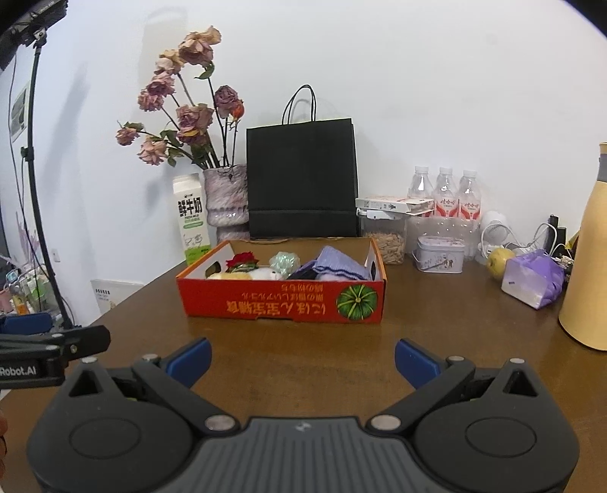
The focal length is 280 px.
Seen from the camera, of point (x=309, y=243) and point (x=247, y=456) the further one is point (x=309, y=243).
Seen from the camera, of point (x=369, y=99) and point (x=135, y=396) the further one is point (x=369, y=99).
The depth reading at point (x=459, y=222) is 58.4cm.
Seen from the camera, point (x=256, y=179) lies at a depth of 61.5cm.
